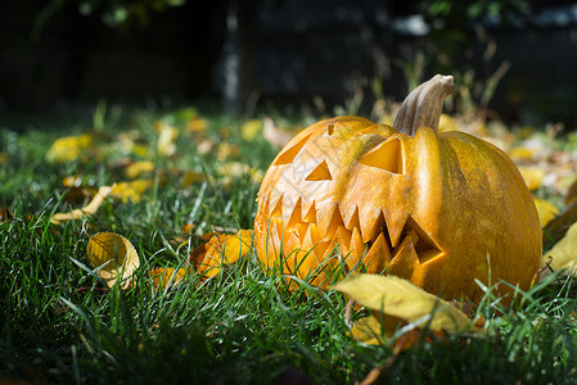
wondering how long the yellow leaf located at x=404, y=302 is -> Roughly 106 mm at its longest.
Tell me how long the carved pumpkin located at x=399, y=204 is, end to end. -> close to 246 mm
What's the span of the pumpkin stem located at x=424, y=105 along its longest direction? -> Around 72 mm long.
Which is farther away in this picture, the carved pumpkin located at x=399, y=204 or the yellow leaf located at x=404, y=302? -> The carved pumpkin is further away.
